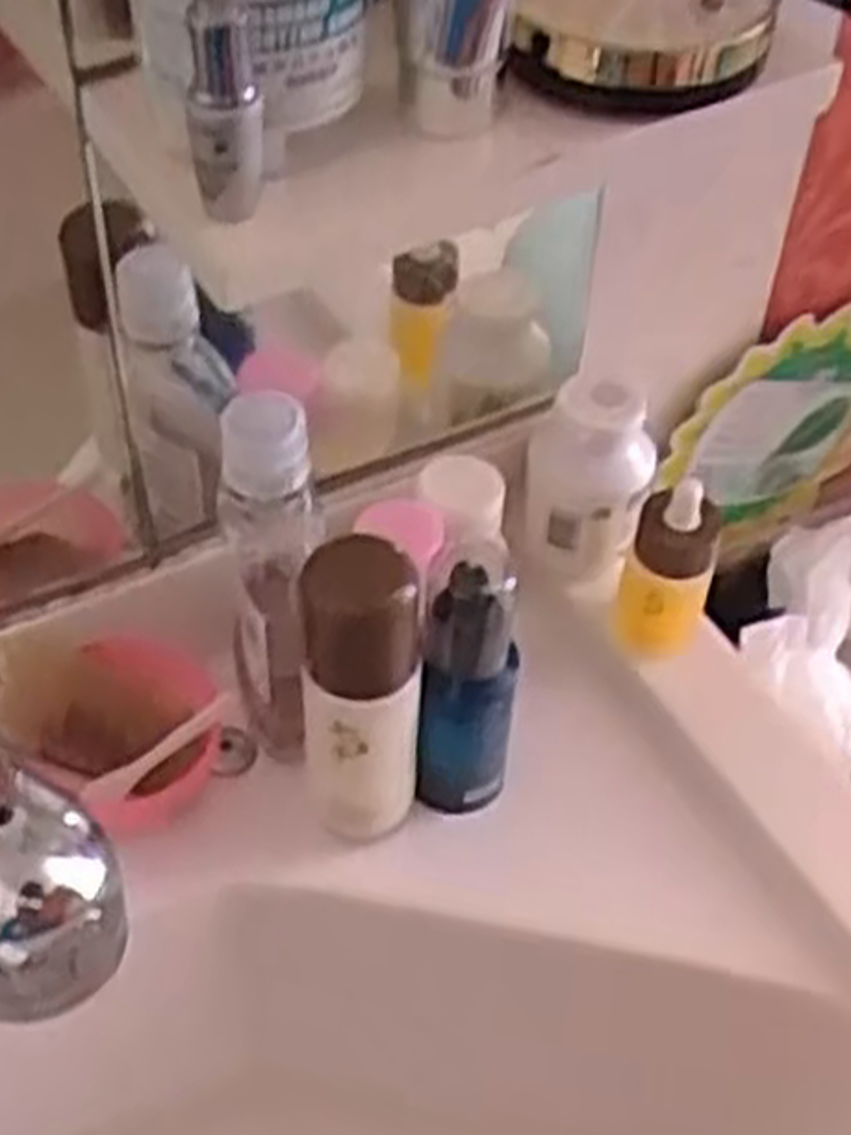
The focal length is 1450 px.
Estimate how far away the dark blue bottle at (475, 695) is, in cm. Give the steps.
Edges: (483, 541), (457, 815)
Real size ~ 10.8 cm
Size in pixels = sqrt((483 - 457)**2 + (815 - 541)**2) = 275 px
Distance = focal length * real size / size in pixels = 1450 * 10.8 / 275 = 56.9 cm
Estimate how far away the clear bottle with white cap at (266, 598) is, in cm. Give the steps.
Edges: (256, 392), (296, 759)
Real size ~ 14.5 cm
Size in pixels = sqrt((296 - 256)**2 + (759 - 392)**2) = 369 px
Distance = focal length * real size / size in pixels = 1450 * 14.5 / 369 = 57.0 cm
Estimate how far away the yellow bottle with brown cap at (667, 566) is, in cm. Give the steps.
Edges: (696, 477), (642, 658)
Real size ~ 7.9 cm
Size in pixels = sqrt((696 - 642)**2 + (658 - 477)**2) = 189 px
Distance = focal length * real size / size in pixels = 1450 * 7.9 / 189 = 60.6 cm
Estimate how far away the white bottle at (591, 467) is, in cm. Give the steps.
Edges: (621, 378), (549, 578)
Real size ~ 9.4 cm
Size in pixels = sqrt((621 - 549)**2 + (578 - 378)**2) = 213 px
Distance = focal length * real size / size in pixels = 1450 * 9.4 / 213 = 64.0 cm
